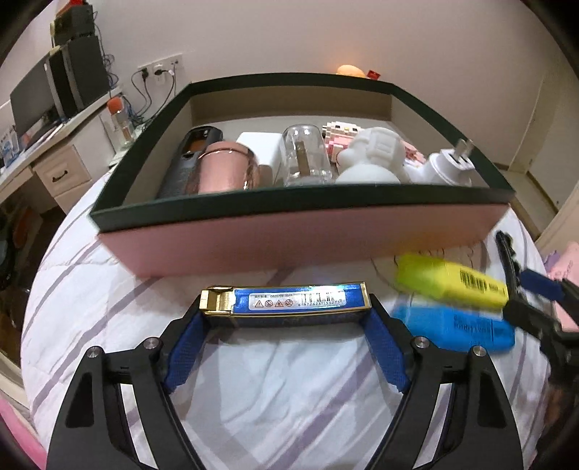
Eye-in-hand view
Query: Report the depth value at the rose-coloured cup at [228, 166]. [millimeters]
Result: About 119 mm.
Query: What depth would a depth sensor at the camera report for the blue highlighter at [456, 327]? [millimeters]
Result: About 86 mm.
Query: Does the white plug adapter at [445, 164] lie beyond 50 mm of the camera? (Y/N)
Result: Y.
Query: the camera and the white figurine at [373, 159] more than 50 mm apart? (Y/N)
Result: Y.
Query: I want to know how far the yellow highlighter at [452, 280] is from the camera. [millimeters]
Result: About 104 mm.
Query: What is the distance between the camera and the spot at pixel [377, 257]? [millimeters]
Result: About 129 mm.
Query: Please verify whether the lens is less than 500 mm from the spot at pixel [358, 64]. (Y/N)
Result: N.
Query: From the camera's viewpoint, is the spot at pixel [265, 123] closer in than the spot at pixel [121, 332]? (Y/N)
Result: N.
